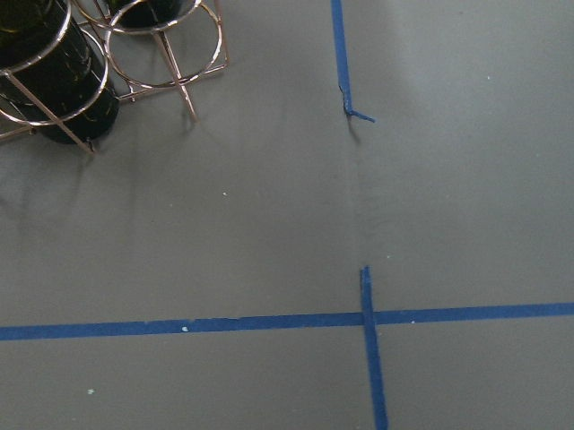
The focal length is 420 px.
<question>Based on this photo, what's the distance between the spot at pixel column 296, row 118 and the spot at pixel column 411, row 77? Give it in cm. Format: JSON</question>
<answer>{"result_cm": 11.3}</answer>
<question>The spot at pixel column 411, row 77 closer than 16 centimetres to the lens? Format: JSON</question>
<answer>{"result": false}</answer>
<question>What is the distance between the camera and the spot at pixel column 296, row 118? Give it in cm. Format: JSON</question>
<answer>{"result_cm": 36.3}</answer>
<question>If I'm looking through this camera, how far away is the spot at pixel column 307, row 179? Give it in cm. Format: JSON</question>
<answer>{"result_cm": 34.7}</answer>
